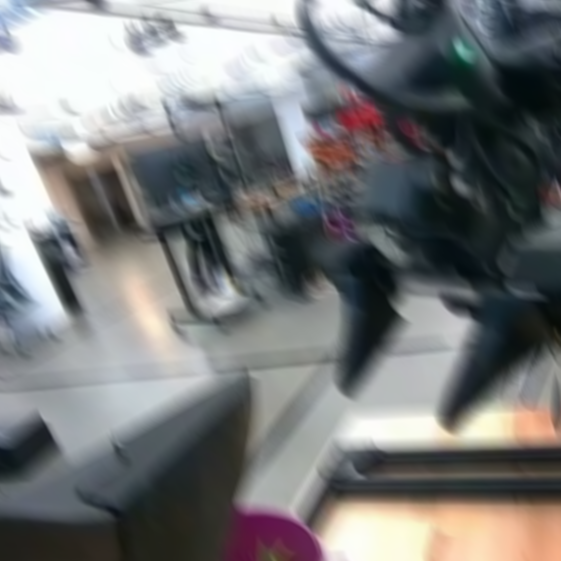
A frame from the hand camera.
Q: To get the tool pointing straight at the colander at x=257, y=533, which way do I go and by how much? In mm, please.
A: 75 mm to the left and 199 mm down, then it's aligned.
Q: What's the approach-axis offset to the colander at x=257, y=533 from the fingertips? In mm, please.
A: Approx. 174 mm.
